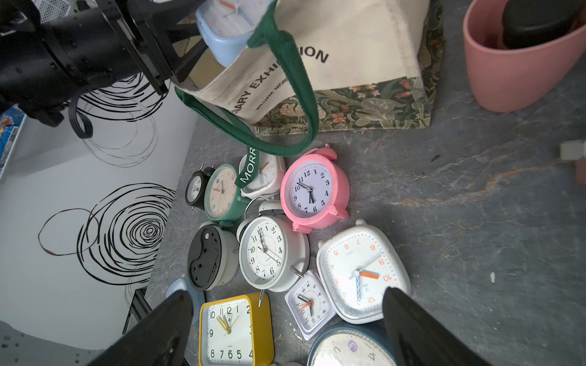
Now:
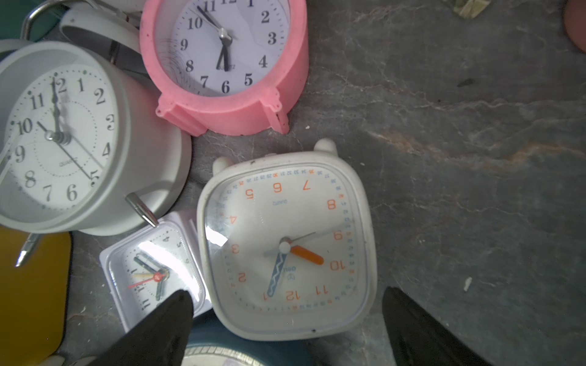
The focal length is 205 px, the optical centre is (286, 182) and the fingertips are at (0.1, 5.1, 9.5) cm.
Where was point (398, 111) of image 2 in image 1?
[402, 187]
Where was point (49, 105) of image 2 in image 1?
[258, 239]
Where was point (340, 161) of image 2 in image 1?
[369, 226]
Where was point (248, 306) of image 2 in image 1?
[351, 310]
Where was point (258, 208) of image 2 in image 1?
[341, 258]
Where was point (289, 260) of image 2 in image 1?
[362, 280]
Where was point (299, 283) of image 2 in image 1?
[372, 292]
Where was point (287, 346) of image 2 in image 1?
[374, 324]
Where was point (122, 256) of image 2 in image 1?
[292, 297]
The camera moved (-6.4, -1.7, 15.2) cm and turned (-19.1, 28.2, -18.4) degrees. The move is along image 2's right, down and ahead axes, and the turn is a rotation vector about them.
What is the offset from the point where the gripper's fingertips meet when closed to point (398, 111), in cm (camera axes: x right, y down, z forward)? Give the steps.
Match in image 1: (402, 187)
Lens distortion: small
Without the rotation = (402, 187) rotated by (19.1, -28.2, 18.4) degrees = (297, 138)
Shift in x = 297 - 398 = -101 px
Pixels from centre = 297 - 286 = 11 px
Depth = (focal length * move right - pixels from centre * move ahead) / shift = (205 * (-6.4) - 11 * 15.2) / (-101) = (-1312 - 167.2) / (-101) = -1479.2 / (-101) = 14.6 cm
Right of the camera ≈ 7.9 cm
Down from the camera ≈ -4.7 cm
Offset = (right, down, depth) - fingertips = (7.9, -4.7, 14.6) - (0.1, 5.1, 9.5) = (7.8, -9.8, 5.1) cm
If I closed now, would that point be between the fingertips? no
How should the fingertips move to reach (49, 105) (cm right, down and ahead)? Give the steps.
Match in image 1: (258, 239)
Lens distortion: small
Without the rotation = (258, 239) rotated by (19.1, -28.2, 18.4) degrees = (131, 141)
Shift in x = 131 - 49 = 82 px
Pixels from centre = 131 - 286 = -155 px
Depth = (focal length * move right - pixels from centre * move ahead) / shift = (205 * (-6.4) - (-155) * 15.2) / 82 = (-1312 - (-2356)) / 82 = 1044 / 82 = 12.7 cm
Right of the camera ≈ -14.8 cm
Down from the camera ≈ -4.5 cm
Offset = (right, down, depth) - fingertips = (-14.8, -4.5, 12.7) - (0.1, 5.1, 9.5) = (-14.9, -9.6, 3.2) cm
If I closed now, would that point be between the fingertips? no
